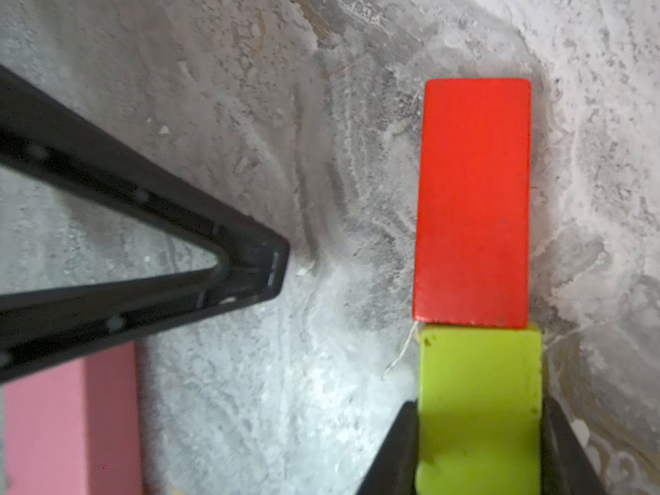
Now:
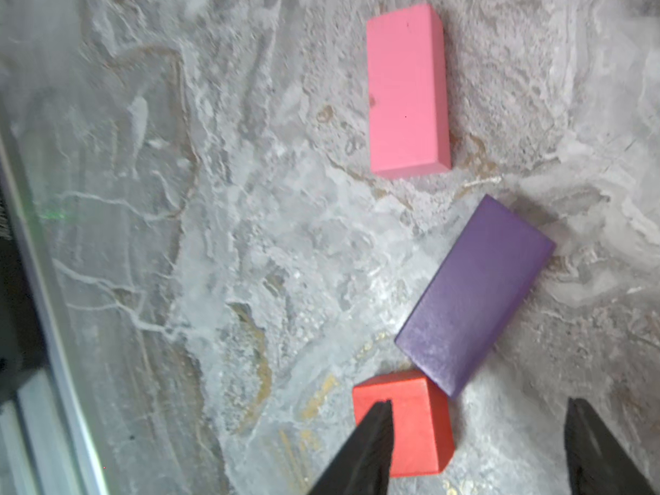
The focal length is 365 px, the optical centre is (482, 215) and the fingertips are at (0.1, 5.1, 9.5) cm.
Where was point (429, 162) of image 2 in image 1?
out of view
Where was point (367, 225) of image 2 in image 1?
out of view
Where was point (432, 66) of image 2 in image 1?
[83, 435]
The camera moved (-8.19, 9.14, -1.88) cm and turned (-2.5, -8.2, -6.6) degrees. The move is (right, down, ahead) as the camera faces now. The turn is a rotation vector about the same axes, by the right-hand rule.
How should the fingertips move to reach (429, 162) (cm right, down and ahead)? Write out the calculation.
In image 1: out of view, so can't triangulate
Depth by eye ~ 13.4 cm
Right of the camera ~ -1.9 cm
Down from the camera ~ -1.8 cm
From the fingertips = (right, down, depth) - fingertips = (-1.9, -1.8, 13.4) - (0.1, 5.1, 9.5) = (-2.0, -6.9, 3.9) cm
Between the fingers? no
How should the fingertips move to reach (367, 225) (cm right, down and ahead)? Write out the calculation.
In image 1: out of view, so can't triangulate
Depth by eye ~ 15.3 cm
Right of the camera = (x - centre x) * depth / focal length = (367 - 482) * 15.3 / 365 = -4.8 cm
Down from the camera = (y - centre y) * depth / focal length = (225 - 215) * 15.3 / 365 = 0.4 cm
From the fingertips = (right, down, depth) - fingertips = (-4.8, 0.4, 15.3) - (0.1, 5.1, 9.5) = (-4.9, -4.7, 5.8) cm
Between the fingers? no
